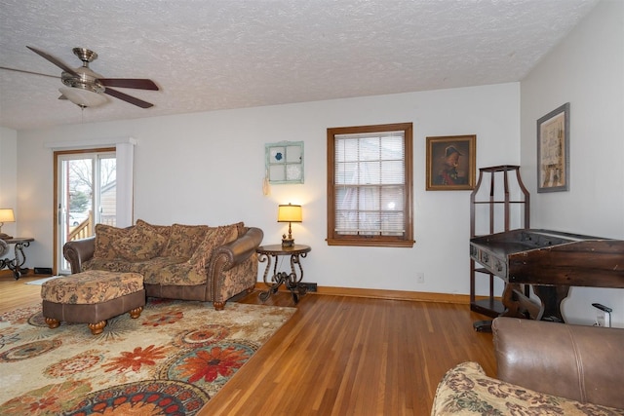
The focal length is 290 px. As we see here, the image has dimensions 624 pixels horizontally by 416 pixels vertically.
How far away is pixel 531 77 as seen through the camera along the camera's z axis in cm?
301

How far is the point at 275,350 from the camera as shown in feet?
7.50

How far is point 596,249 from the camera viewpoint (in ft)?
5.19

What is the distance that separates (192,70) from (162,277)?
2.28m

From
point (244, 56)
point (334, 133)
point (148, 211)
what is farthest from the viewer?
point (148, 211)

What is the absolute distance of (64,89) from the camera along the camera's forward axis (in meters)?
2.29

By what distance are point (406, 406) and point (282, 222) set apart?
8.91 ft

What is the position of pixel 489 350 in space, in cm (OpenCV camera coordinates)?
(141, 113, 227)

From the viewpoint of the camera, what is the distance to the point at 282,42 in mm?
2480

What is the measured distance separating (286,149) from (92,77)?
7.25 feet

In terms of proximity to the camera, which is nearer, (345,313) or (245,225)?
(345,313)

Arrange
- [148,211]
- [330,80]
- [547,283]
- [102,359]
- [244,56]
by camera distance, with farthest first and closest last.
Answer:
[148,211] > [330,80] > [244,56] > [102,359] > [547,283]

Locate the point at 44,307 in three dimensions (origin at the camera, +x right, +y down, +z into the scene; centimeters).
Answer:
(-247, 92, 264)

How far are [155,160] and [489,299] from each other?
197 inches

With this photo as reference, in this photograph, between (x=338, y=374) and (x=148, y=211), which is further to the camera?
(x=148, y=211)

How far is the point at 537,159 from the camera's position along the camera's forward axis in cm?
286

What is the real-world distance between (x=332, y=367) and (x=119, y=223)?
13.7 ft

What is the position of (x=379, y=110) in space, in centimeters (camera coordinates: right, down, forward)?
(87, -125, 369)

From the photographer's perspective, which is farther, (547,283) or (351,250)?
(351,250)

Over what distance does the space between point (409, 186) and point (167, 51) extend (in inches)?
116

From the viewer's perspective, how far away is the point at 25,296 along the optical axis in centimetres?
379

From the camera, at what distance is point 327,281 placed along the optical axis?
384cm

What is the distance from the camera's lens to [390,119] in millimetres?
3650
